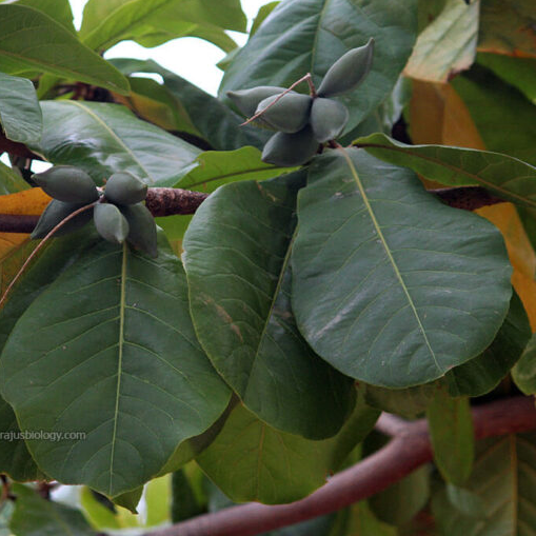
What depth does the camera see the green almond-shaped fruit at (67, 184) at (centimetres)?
approx. 91.1 centimetres
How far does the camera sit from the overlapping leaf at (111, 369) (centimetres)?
approx. 88.9 centimetres
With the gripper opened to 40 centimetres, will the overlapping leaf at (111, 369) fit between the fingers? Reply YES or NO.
YES
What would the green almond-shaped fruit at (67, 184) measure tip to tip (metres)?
approx. 0.049 metres
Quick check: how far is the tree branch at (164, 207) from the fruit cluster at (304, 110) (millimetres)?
approx. 133 millimetres
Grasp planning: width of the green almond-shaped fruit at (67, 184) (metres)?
approx. 0.027 metres
